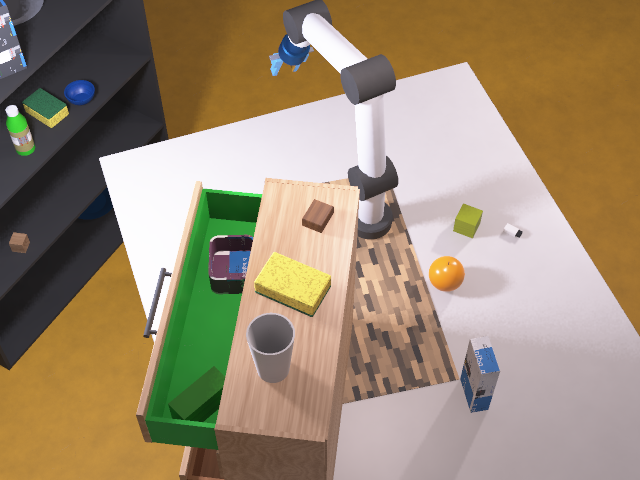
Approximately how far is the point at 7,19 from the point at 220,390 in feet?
3.800

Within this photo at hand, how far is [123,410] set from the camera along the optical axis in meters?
2.904

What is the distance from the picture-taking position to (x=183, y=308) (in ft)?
5.887

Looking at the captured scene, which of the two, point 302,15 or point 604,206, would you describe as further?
point 604,206

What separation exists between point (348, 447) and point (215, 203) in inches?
23.01

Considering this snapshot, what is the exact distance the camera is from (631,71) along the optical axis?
371.7 cm

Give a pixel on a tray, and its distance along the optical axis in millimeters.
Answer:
(229,263), 1894 millimeters

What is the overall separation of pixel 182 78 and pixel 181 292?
81.43 inches

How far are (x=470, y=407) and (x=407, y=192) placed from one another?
60.0 centimetres

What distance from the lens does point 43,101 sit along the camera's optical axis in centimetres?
274.9

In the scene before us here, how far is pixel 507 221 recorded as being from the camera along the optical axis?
241.0cm

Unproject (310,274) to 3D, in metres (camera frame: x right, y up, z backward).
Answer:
(-0.016, -0.059, -1.707)

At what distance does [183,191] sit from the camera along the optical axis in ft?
8.082

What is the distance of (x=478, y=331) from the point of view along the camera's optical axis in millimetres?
2230

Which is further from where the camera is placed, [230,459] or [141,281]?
[141,281]

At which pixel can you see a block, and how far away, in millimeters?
(199, 398), 1666 millimeters

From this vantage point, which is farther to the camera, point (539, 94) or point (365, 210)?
point (539, 94)

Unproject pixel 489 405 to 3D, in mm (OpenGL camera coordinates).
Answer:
(358, -349, -2100)

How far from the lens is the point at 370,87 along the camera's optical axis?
2.031 m
